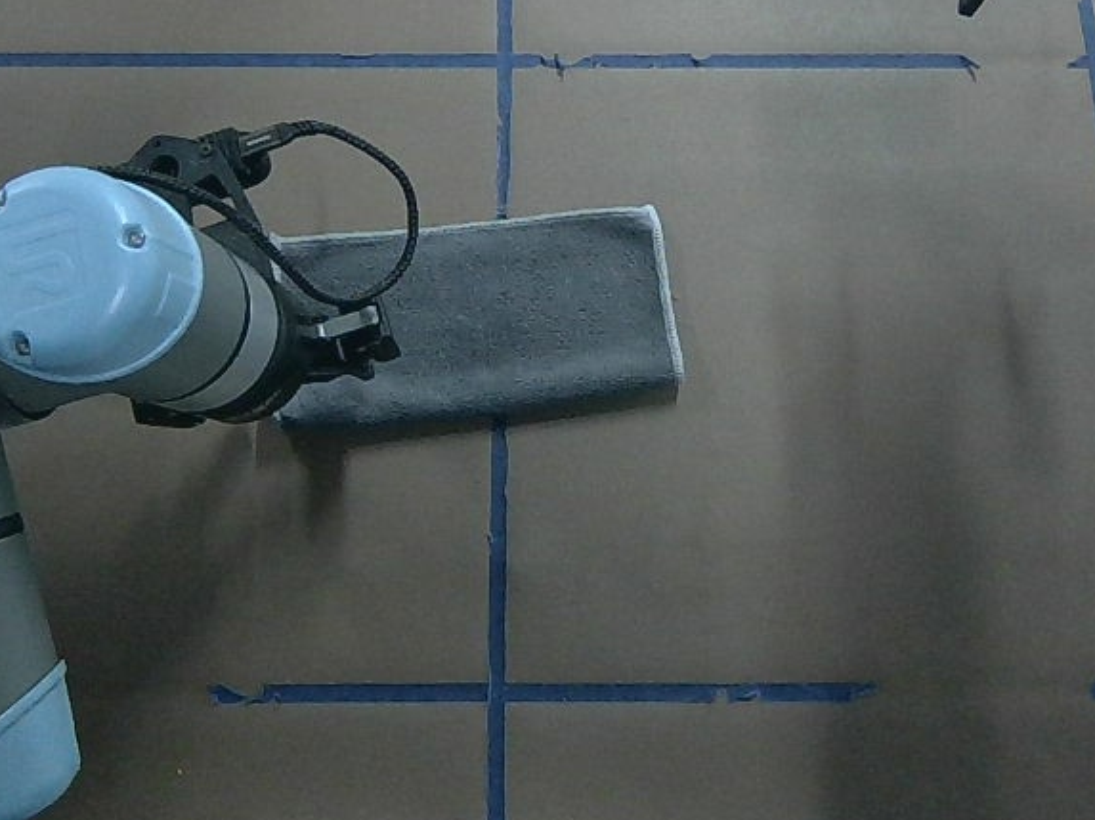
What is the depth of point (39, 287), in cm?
47.3
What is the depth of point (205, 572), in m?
0.783
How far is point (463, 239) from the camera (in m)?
0.845
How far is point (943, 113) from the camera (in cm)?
88.9
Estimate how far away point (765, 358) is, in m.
0.826
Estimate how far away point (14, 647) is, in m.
0.507
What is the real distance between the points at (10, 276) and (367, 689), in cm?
38.7
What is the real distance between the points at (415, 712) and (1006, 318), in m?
0.431
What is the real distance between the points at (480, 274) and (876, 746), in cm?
35.5
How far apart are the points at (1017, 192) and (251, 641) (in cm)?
55.1
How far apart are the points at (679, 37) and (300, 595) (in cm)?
43.2
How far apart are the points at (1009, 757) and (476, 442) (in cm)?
34.7
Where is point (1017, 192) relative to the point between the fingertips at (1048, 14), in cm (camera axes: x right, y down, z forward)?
3.0, 9.5, 13.0
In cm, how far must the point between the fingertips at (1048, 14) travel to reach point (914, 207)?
16.9
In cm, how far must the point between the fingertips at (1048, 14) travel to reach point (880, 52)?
17.1
